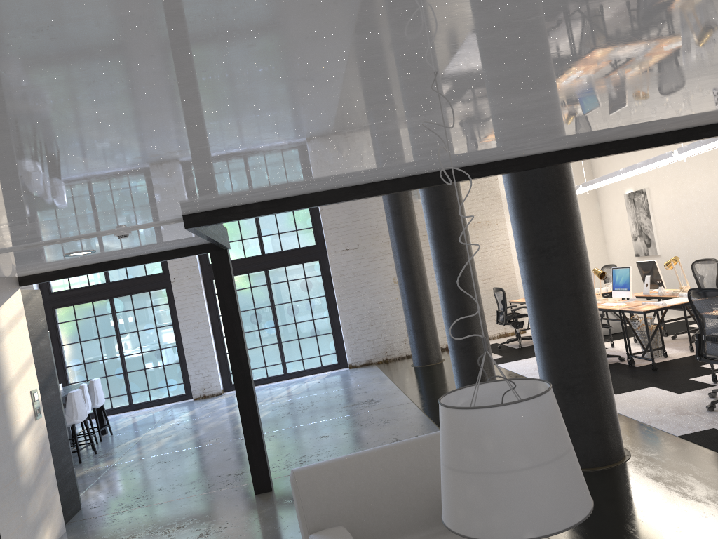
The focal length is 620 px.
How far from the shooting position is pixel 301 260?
1230 centimetres

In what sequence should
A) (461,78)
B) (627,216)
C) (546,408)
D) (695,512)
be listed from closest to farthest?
(546,408)
(461,78)
(695,512)
(627,216)

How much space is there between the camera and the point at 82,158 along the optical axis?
204cm

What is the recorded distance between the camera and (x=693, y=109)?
331cm

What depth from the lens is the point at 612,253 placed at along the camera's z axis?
1246 cm

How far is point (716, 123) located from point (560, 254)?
1.31 meters

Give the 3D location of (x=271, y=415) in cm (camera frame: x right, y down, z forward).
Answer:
(-127, 197, 895)

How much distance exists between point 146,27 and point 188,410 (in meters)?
10.2

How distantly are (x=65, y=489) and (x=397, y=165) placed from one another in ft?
15.2

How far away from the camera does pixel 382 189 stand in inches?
149

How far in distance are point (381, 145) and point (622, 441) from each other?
3.73m

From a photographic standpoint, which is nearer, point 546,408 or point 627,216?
point 546,408

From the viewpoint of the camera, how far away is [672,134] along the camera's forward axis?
396 cm

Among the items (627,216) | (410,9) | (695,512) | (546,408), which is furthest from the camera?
(627,216)

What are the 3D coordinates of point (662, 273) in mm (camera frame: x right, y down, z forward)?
(5312, -101, 10865)

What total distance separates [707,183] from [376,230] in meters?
5.68

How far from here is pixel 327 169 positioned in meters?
3.06

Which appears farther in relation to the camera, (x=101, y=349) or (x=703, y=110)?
(x=101, y=349)

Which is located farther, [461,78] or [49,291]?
[49,291]

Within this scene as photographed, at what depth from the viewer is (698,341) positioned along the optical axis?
5.68m

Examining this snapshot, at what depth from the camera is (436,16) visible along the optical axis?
1405mm

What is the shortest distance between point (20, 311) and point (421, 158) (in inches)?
158

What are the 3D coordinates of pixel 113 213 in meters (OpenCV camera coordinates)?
(-1.25, -0.34, 3.15)
